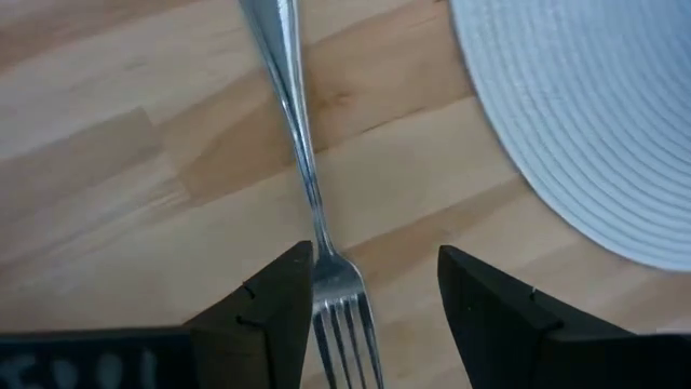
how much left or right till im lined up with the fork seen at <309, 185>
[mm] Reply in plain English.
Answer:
Lining my fingers up with the fork seen at <309, 185> takes a sideways move of 27 millimeters to the left.
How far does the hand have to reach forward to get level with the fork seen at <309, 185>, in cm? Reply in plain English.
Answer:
Only counting the approach direction, the fork seen at <309, 185> is forward of the fingertip plane by 4.5 centimeters.
